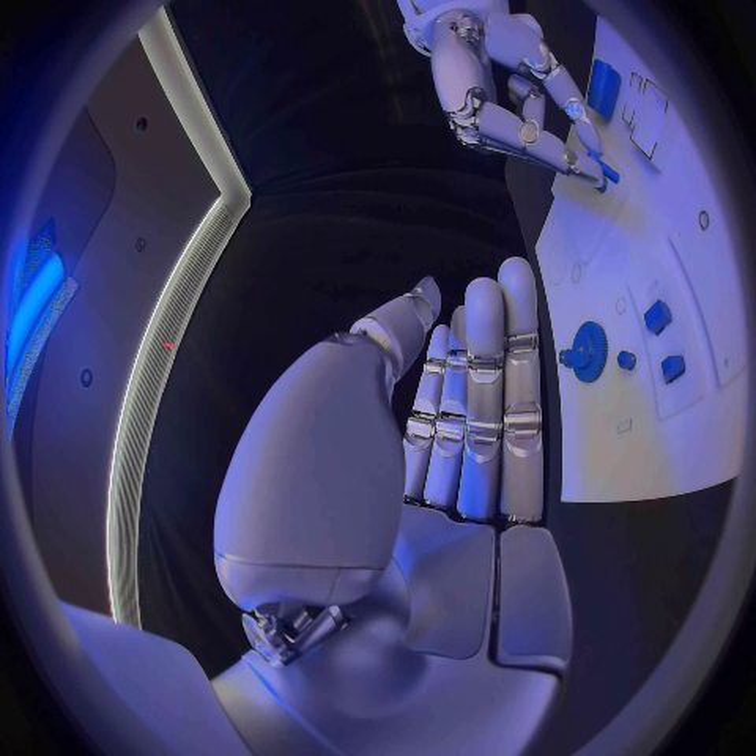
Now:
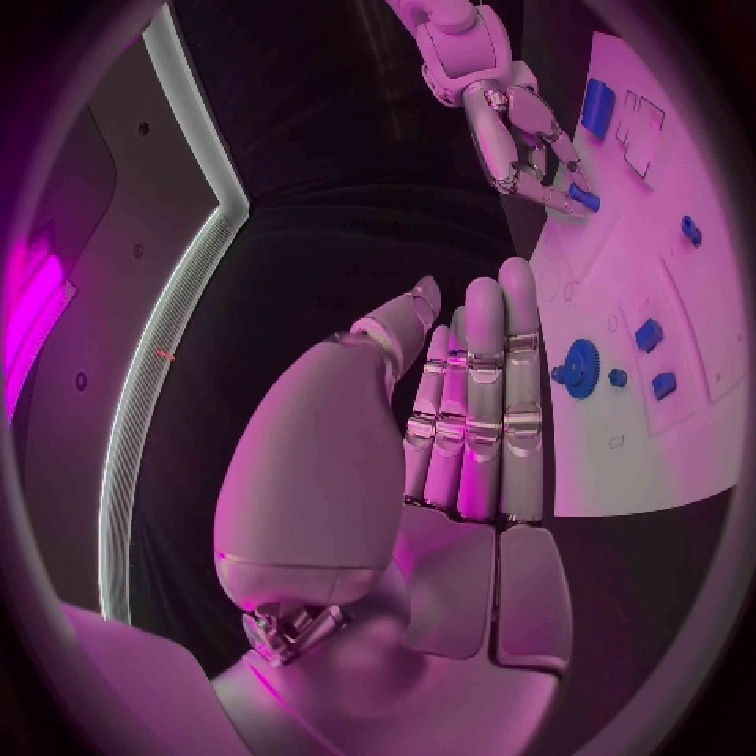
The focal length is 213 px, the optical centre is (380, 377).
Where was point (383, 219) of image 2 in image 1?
[386, 204]
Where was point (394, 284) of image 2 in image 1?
[398, 269]
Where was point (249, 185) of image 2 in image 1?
[250, 174]
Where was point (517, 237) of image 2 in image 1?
[523, 221]
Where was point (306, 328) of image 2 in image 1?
[310, 315]
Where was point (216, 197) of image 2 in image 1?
[217, 188]
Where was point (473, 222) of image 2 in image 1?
[478, 206]
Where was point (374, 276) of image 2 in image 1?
[377, 261]
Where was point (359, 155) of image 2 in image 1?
[361, 140]
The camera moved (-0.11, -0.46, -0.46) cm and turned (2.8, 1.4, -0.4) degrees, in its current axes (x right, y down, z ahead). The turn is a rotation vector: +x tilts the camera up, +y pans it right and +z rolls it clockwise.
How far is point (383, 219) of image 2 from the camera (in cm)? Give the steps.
Match in image 1: (386, 204)
Lens distortion: too large to triangulate
Estimated depth ≈ 87.8 cm
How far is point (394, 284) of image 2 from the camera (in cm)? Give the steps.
Match in image 1: (398, 269)
Lens distortion: too large to triangulate
Estimated depth ≈ 75.4 cm
